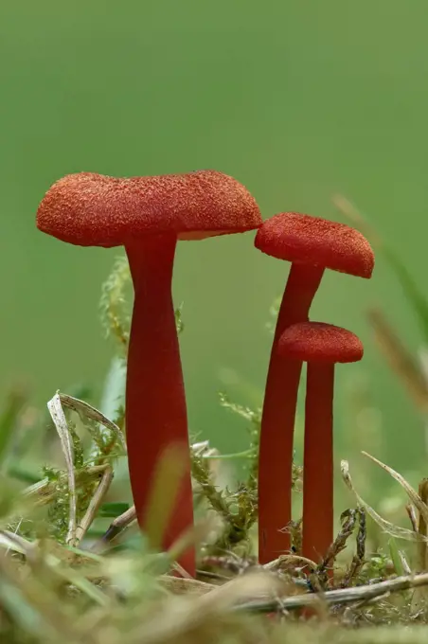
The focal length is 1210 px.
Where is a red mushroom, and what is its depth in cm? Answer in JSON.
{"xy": [153, 307], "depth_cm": 14.0}
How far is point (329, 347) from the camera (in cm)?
13.0
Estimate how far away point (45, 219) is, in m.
0.133
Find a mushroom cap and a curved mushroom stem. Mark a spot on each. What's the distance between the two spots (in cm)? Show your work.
Mushroom cap: pixel (145, 206), depth ≈ 12.8 cm
Curved mushroom stem: pixel (157, 388), depth ≈ 14.1 cm
Gap in the image plane ≈ 2.0 cm
Depth gap = 14.1 − 12.8 = 1.3 cm
Total distance = √(gap in the image plane² + depth gap²) = √(2.0² + 1.3²) = 2.4 cm
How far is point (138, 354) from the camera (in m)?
0.141
